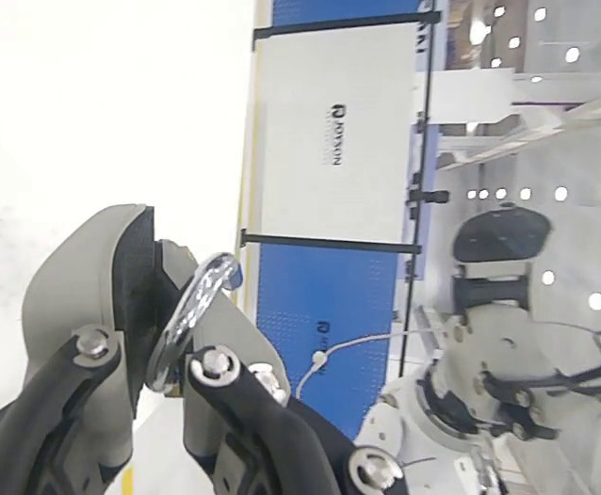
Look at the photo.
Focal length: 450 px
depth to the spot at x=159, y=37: 39.5 centimeters
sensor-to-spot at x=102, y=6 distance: 30.0 centimeters
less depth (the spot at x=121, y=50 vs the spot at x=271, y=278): the spot at x=121, y=50
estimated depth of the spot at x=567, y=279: 746.3 centimeters
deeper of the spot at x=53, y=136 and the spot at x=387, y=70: the spot at x=387, y=70
